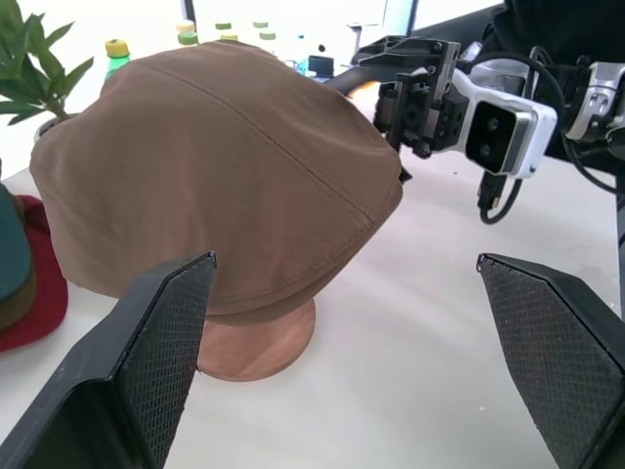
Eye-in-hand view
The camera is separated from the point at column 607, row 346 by 6.2 centimeters.
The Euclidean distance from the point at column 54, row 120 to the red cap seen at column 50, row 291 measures 27.6 centimeters.
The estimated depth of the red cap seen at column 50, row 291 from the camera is 39.6 centimeters.
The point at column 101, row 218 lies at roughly 20.0 centimeters from the camera.
